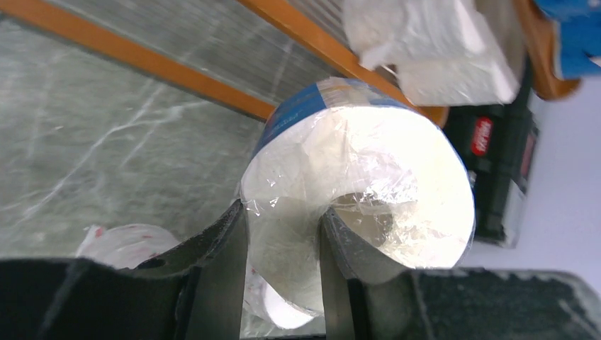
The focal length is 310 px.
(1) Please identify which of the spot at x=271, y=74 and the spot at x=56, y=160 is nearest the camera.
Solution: the spot at x=56, y=160
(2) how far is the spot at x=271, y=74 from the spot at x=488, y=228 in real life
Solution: around 49.6 cm
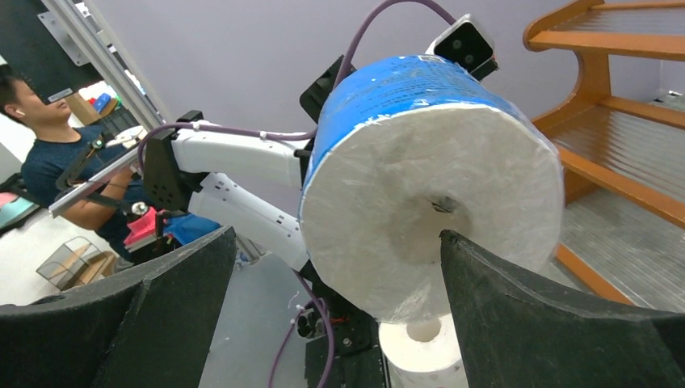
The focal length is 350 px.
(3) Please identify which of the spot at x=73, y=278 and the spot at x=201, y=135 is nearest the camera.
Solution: the spot at x=201, y=135
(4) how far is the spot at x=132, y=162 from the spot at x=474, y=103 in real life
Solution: around 97.7 cm
